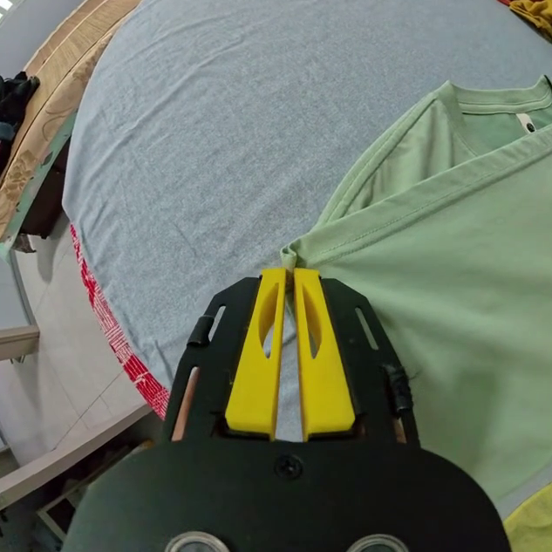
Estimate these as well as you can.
please estimate depth for the spot at <320, 378>
No need to be exact.
0.07m.
What's the camera's distance to the spot at <289, 126>? No need to be exact.
0.19m.
What is the depth value of the spot at <263, 207>? No need to be exact.
0.20m.
Could you estimate how far the spot at <232, 400> is from the camera? No need to be exact.
0.07m.
how far away is the spot at <234, 301> from the spot at <263, 207>
No need to be exact.
0.12m.
Which sits in front relative to the camera, the spot at <231, 274> or the spot at <234, 301>?
The spot at <234, 301>.
Tell me how far into the scene the spot at <374, 76> sits, measured from the camera. No need to be exact.
0.18m.
